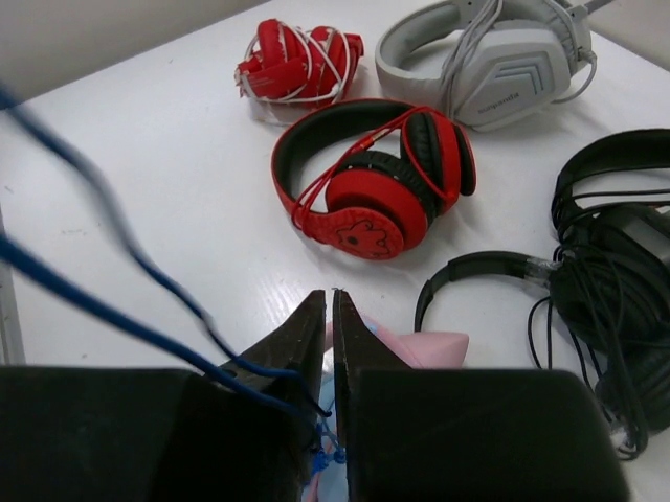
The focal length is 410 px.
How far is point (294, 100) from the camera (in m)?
0.430
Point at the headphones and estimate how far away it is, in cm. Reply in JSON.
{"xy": [384, 199], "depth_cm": 29.3}
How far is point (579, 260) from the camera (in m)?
0.277
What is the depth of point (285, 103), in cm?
44.1
